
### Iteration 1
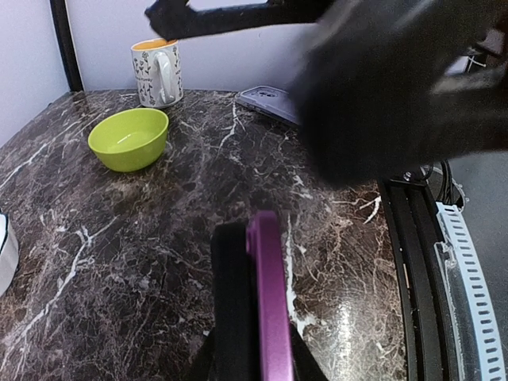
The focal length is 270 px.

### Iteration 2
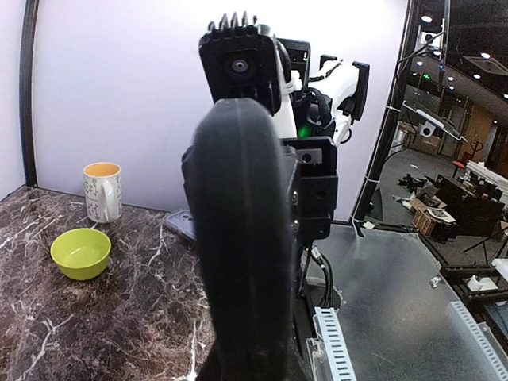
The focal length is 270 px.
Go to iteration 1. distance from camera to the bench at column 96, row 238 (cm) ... 26.6
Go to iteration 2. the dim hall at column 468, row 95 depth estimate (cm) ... 380.9
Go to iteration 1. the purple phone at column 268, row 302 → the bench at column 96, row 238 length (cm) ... 26.3
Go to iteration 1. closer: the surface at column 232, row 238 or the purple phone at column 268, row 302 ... purple phone at column 268, row 302
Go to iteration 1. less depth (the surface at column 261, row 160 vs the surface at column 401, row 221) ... surface at column 401, row 221
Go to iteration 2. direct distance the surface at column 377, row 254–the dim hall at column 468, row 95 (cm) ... 542.9
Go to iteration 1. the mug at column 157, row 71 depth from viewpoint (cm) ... 41.6
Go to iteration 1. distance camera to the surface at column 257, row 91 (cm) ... 50.8
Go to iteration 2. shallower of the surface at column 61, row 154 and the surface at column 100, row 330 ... surface at column 100, row 330
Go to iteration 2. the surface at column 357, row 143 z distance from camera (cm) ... 66.6
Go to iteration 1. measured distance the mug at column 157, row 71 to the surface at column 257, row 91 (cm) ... 19.7
